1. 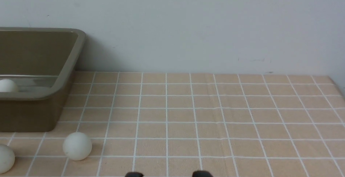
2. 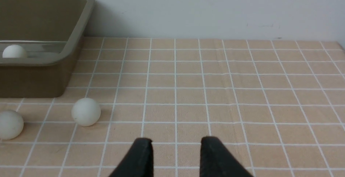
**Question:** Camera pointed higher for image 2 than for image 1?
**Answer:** No.

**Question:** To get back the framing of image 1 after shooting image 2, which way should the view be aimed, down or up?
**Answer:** Up.

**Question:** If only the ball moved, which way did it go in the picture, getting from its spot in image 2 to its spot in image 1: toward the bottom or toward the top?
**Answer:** Toward the bottom.

